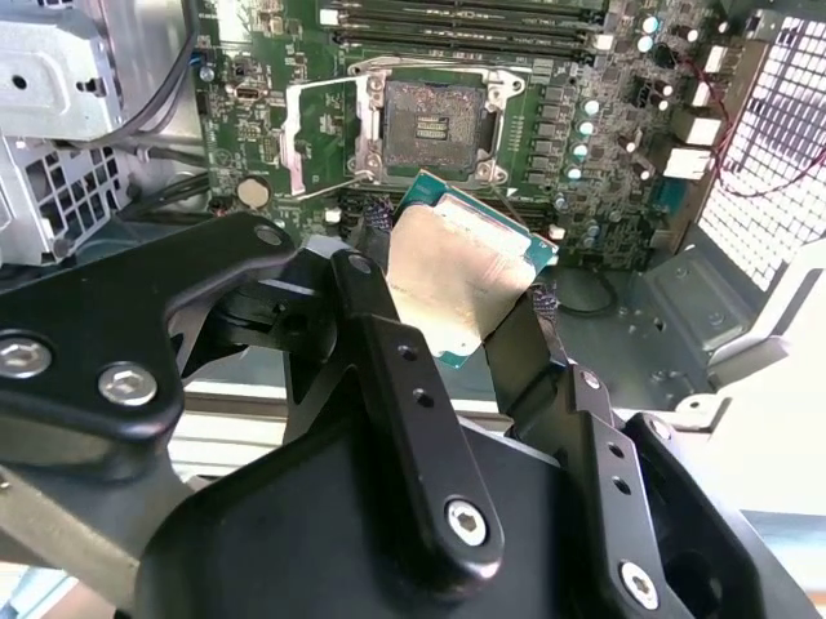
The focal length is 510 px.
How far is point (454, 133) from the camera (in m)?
0.312
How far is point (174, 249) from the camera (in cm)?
8.7
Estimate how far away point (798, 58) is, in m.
0.235
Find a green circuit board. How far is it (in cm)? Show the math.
Location: (265, 48)
Edges: (205, 134), (661, 134)
Size in pixels = 661 − 205 = 456 px
Real size ≈ 28.1 cm
Distance = focal length × real size ÷ size in pixels = 510 × 28.1 ÷ 456 = 31.4 cm
